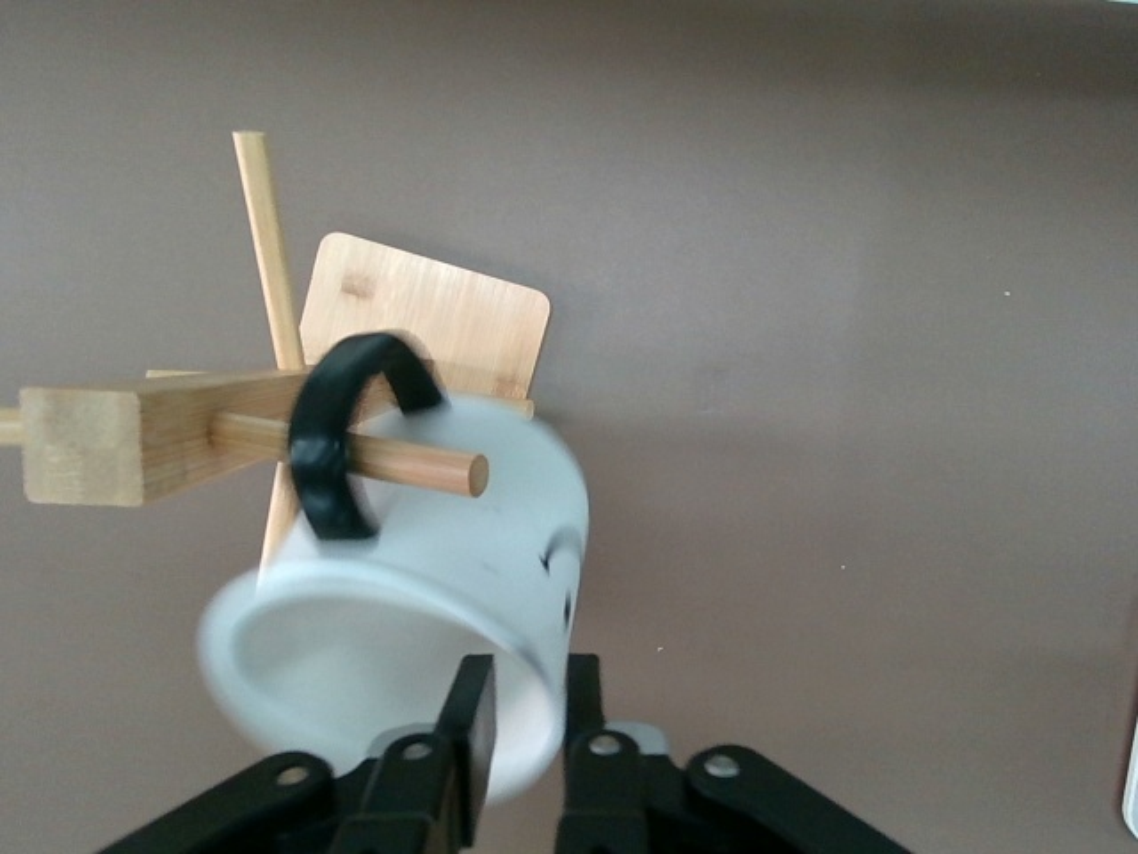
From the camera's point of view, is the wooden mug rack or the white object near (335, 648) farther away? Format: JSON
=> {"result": "white object"}
